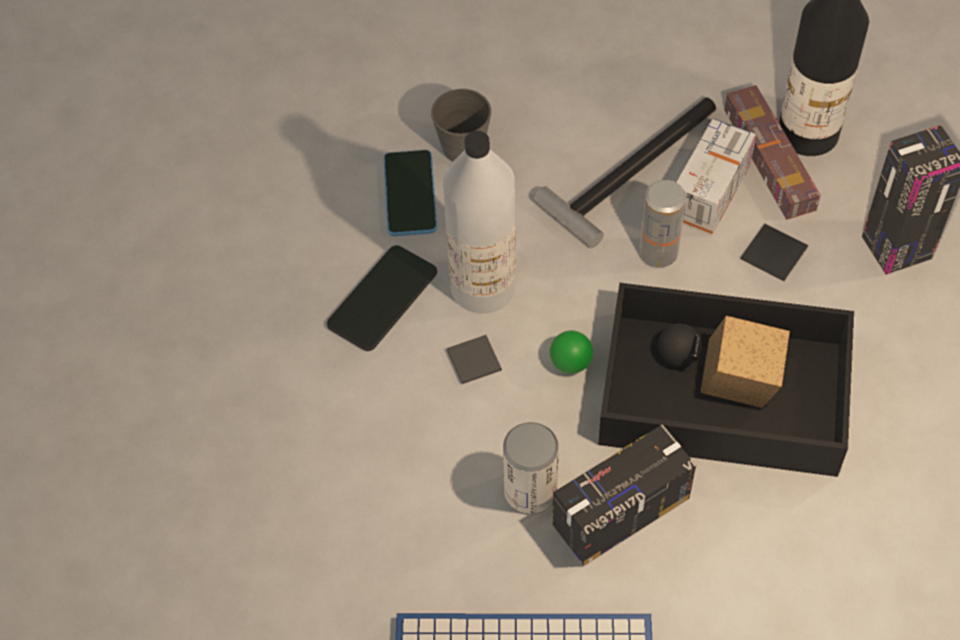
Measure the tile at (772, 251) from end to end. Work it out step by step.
Real span ≈ 6.6 cm
Edge pixels: (752, 241), (795, 263)
Span in pixels = √((795 - 752)² + (263 - 241)²) = 48 px
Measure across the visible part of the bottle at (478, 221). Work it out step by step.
Real span ≈ 8.5 cm
Edge pixels: (446, 222), (514, 221)
Span in pixels = √((514 - 446)² + (222 - 221)²) = 68 px
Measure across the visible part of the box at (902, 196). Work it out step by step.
Real span ≈ 9.8 cm
Edge pixels: (876, 188), (950, 211)
Span in pixels = √((950 - 876)² + (211 - 188)²) = 77 px
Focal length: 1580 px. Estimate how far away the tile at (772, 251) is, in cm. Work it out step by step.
Distance = focal length · real span / span in pixels = 1580 · 6.6 / 48 = 217.2 cm
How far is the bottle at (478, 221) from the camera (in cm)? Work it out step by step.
Distance = focal length · real span / span in pixels = 1580 · 8.5 / 68 = 197.5 cm
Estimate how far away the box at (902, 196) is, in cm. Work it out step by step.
Distance = focal length · real span / span in pixels = 1580 · 9.8 / 77 = 201.1 cm
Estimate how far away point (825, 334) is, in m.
2.046
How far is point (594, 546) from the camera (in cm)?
187.4
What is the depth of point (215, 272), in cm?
215.0
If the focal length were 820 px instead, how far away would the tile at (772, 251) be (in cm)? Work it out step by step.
Distance = focal length · real span / span in pixels = 820 · 6.6 / 48 = 112.8 cm
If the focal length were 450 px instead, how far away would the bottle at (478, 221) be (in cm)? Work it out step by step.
Distance = focal length · real span / span in pixels = 450 · 8.5 / 68 = 56.2 cm
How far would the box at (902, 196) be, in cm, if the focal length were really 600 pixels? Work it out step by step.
Distance = focal length · real span / span in pixels = 600 · 9.8 / 77 = 76.4 cm
